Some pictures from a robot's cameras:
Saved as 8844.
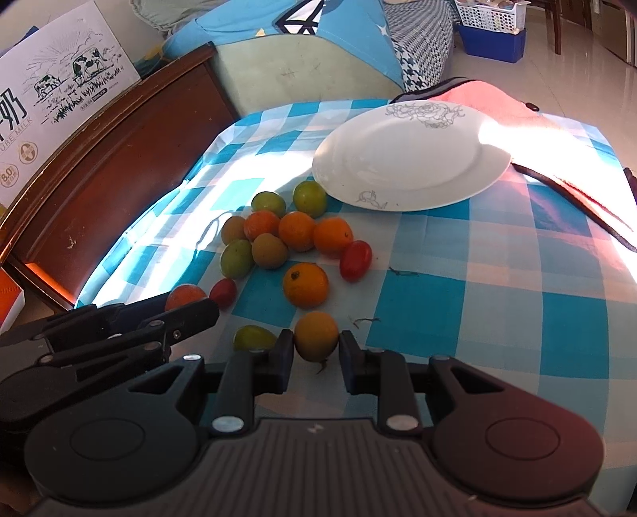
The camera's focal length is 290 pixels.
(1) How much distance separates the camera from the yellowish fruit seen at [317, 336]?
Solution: 13.3 cm
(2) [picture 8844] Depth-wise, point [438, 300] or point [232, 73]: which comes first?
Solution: point [438, 300]
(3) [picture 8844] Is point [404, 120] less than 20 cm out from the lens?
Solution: no
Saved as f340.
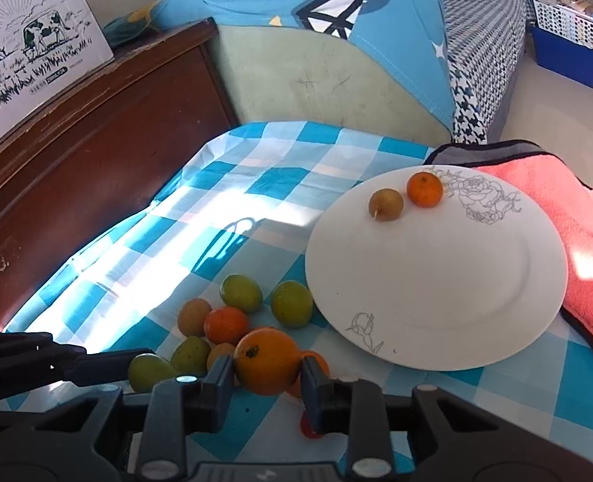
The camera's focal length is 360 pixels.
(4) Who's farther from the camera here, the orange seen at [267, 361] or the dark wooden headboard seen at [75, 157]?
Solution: the dark wooden headboard
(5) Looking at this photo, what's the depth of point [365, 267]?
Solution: 26.9 cm
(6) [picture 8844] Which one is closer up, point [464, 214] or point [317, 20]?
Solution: point [464, 214]
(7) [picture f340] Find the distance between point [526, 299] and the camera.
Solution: 20.4 cm
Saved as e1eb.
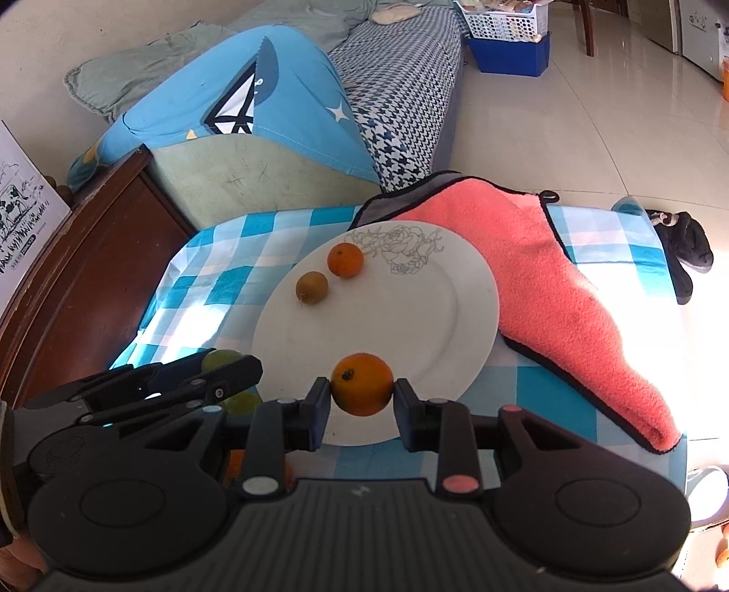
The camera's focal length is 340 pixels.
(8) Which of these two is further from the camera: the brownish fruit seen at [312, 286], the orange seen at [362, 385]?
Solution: the brownish fruit
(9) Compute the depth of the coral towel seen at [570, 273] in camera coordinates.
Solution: 19.4 cm
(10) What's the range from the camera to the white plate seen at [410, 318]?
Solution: 25.4 cm
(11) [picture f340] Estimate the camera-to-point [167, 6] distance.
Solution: 44.1 cm
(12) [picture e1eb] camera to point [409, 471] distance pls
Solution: 19.3 cm
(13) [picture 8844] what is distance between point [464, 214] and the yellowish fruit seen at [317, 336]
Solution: 15.9 cm
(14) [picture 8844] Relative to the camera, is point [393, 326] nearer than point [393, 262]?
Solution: yes
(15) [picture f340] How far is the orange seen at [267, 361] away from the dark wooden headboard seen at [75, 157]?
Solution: 34.1 cm
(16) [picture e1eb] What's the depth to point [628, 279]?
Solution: 20.9 cm
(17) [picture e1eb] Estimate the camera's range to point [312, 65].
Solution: 27.5 cm
